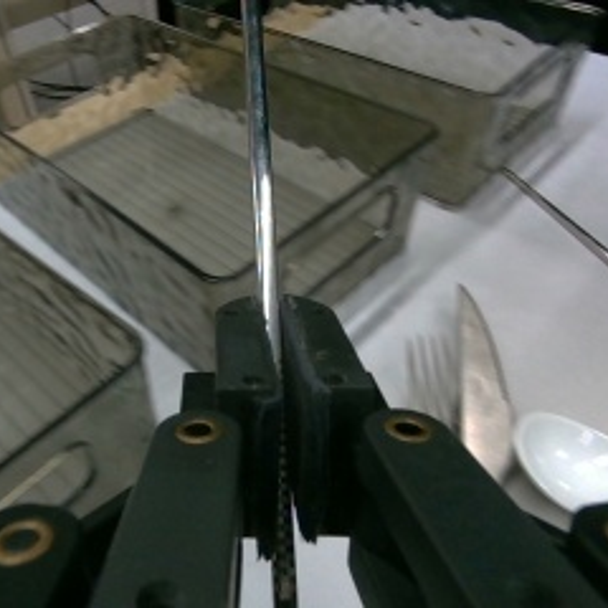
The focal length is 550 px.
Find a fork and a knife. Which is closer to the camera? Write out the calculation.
Fork: at (429, 348), depth ≈ 27.3 cm
Knife: at (485, 399), depth ≈ 23.6 cm
Compare the depths: 23.6 < 27.3
Answer: knife
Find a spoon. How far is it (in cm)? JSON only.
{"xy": [586, 469], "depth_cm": 22.0}
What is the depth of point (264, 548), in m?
0.081
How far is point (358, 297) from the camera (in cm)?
29.8
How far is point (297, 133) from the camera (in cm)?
34.3
